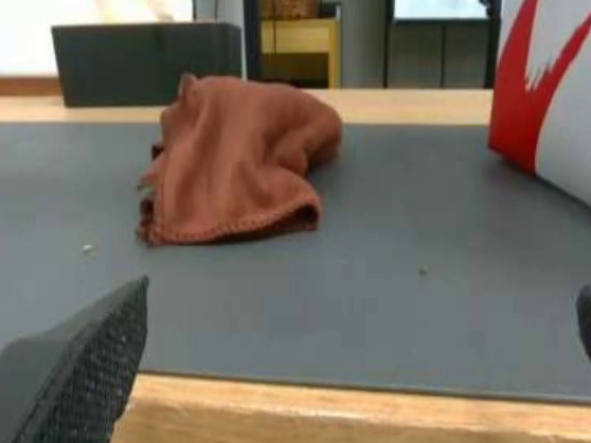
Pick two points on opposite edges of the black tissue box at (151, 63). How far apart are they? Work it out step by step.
True size ≈ 23.9 cm
Edge pixels: (57, 66), (241, 62)
Size in pixels = √((241 - 57)² + (66 - 62)²) = 184 px
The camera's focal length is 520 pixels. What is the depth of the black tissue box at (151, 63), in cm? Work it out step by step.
Depth = focal length × true size / size in pixels = 520 × 23.9 / 184 = 67.5 cm
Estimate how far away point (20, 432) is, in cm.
7.5
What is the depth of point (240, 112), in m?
0.32
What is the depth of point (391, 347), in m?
0.19
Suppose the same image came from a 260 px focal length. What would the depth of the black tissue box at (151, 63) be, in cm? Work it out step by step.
Depth = focal length × true size / size in pixels = 260 × 23.9 / 184 = 33.8 cm
